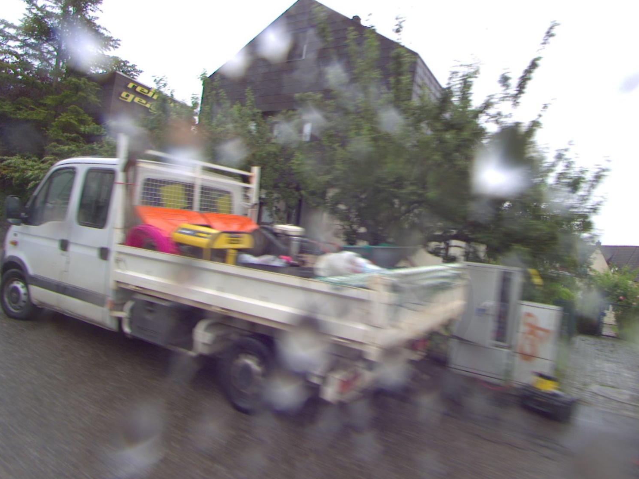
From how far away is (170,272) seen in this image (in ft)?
13.8

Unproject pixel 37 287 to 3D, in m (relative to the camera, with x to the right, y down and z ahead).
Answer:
(-3.44, 0.57, 5.57)

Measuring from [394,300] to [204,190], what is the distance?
349 centimetres

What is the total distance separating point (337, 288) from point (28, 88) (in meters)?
20.8

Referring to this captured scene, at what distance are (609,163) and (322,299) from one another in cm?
412

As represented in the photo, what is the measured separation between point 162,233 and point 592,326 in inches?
764

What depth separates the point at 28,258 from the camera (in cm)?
573

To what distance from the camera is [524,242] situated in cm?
566

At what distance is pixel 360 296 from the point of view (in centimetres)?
298

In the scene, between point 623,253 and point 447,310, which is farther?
point 623,253

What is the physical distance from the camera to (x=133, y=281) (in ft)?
14.6

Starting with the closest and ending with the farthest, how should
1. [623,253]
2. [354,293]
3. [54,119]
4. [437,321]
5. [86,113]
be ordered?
[354,293] < [437,321] < [54,119] < [86,113] < [623,253]

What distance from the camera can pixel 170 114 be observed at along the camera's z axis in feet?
34.6

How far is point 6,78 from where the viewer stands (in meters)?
17.8

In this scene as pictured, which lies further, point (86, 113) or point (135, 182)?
point (86, 113)

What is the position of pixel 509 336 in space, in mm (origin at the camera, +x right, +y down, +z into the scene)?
(2503, 1229, 5345)

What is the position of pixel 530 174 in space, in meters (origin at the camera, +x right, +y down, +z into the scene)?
(3.00, -0.89, 5.79)

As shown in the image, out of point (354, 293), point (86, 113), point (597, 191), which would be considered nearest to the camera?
point (354, 293)

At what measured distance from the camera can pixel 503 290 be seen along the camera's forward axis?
5.46 meters

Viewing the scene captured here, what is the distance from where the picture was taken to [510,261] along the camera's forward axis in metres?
5.59

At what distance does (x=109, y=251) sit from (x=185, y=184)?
42.6 inches

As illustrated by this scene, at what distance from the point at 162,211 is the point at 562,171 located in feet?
19.2

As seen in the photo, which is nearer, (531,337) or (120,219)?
(120,219)
